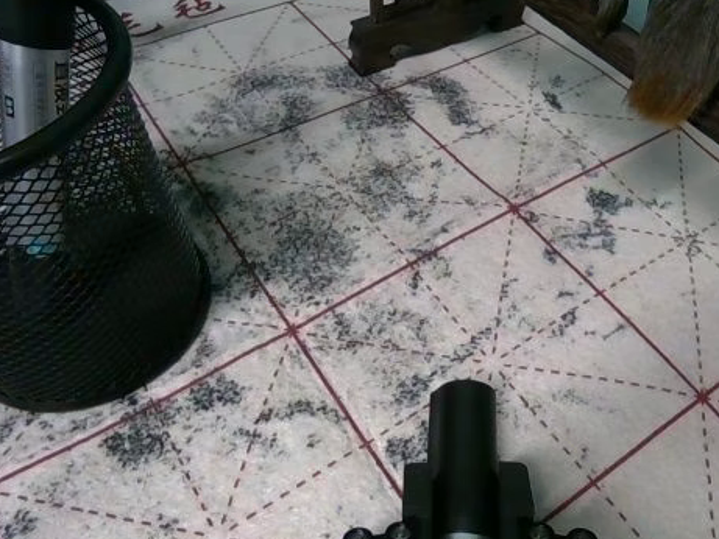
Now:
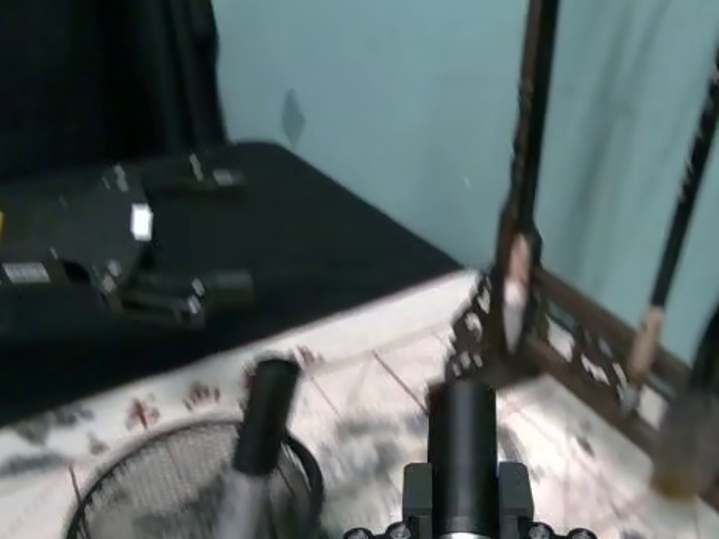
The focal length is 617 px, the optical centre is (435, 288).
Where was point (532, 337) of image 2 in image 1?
out of view
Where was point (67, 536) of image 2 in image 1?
out of view
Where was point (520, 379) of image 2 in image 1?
[475, 26]
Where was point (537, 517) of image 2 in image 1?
[482, 175]
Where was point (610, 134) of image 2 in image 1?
out of view
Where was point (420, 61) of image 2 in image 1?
out of view
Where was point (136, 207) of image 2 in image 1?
out of view
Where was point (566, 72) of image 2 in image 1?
out of view
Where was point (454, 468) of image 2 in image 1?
on the gripper
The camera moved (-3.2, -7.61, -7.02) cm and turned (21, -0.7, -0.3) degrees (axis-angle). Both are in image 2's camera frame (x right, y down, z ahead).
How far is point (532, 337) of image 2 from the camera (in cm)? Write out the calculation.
Same point in image 1: out of view, so can't triangulate
Depth ≈ 37.1 cm
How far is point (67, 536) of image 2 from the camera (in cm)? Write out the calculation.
Same point in image 1: out of view, so can't triangulate
Depth ≈ 21.0 cm
